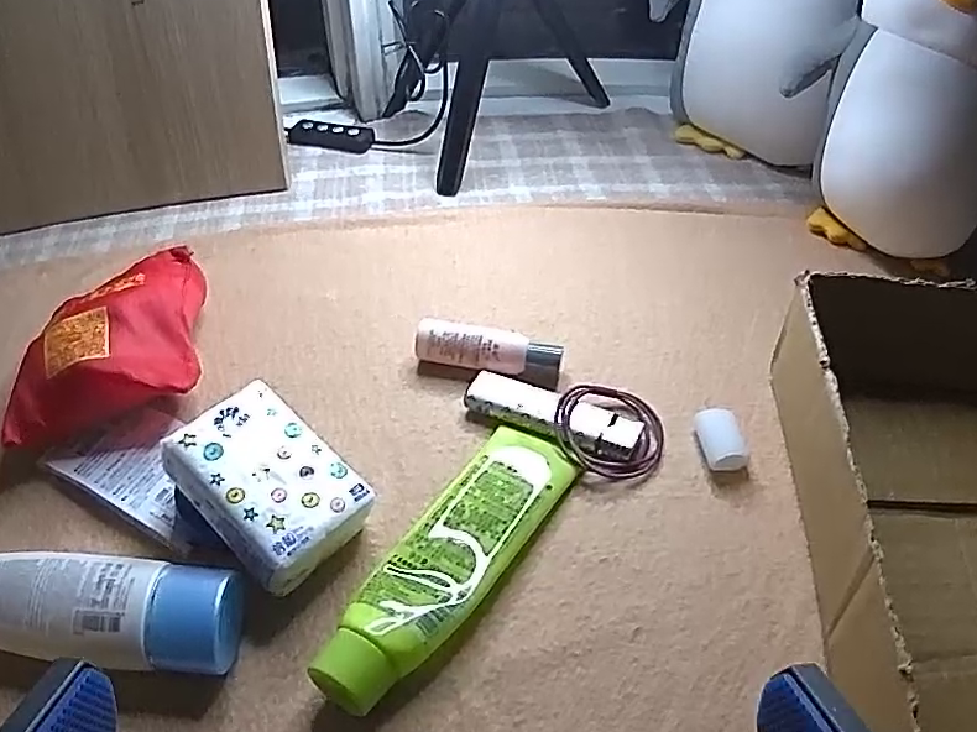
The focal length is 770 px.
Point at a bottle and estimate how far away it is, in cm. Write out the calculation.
Location: (475, 534)
Edges: (403, 539), (481, 605)
Span in the image = sqrt((481 - 403)^2 + (605 - 539)^2) = 102 px
Real span ≈ 4.1 cm
Distance from the camera = focal length * real span / span in the image = 770 * 4.1 / 102 = 31.0 cm
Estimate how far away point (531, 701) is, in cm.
26.7
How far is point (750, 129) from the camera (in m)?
0.487
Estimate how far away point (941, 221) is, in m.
0.380
